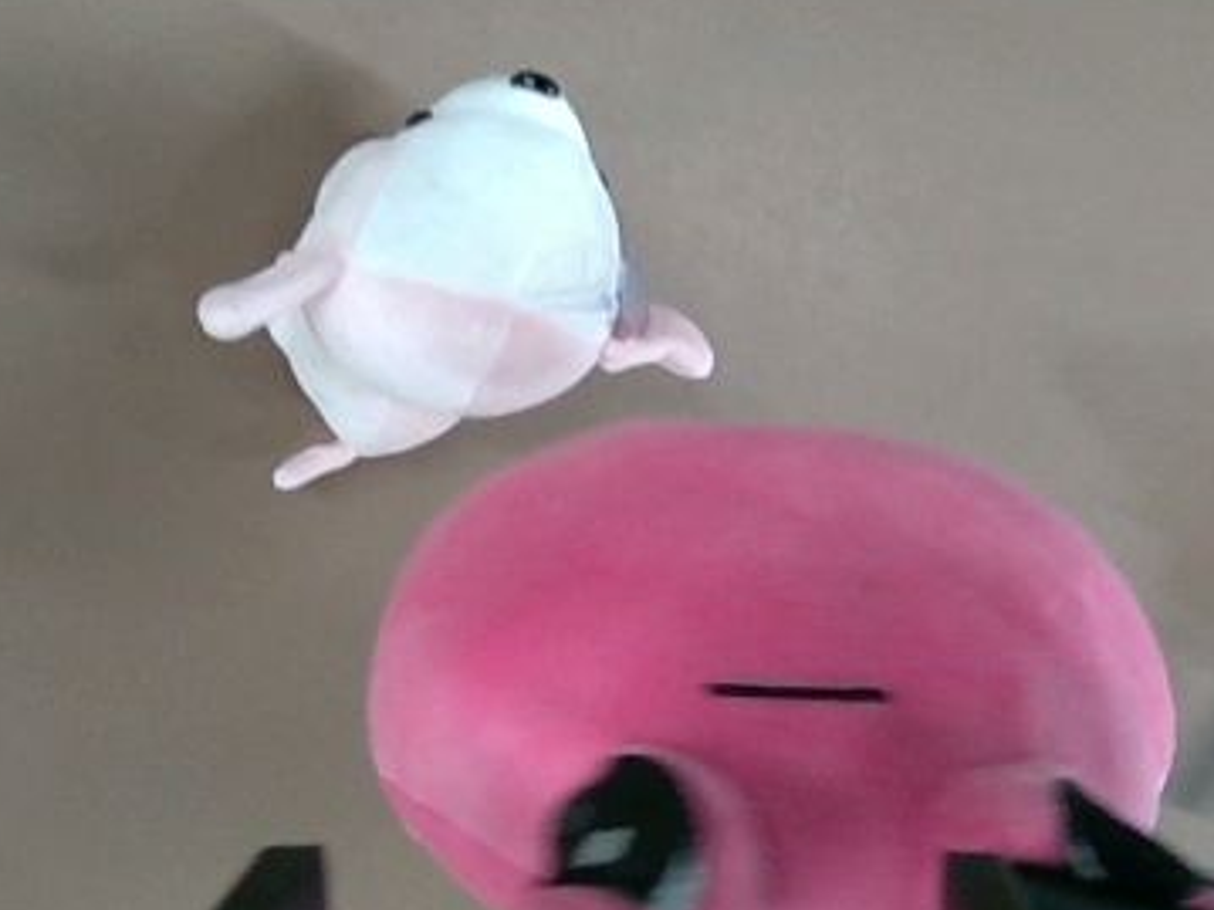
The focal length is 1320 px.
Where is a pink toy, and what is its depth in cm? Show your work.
Position in the image: (708, 678)
Edge pixels: (478, 896), (1090, 543)
Span in the image = √((1090 − 478)² + (896 − 543)²) = 707 px
Actual span ≈ 12.6 cm
Depth = focal length × actual span / span in the image = 1320 × 12.6 / 707 = 23.5 cm
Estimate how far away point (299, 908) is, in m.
0.15
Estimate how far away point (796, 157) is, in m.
0.60
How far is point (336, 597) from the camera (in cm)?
57.1
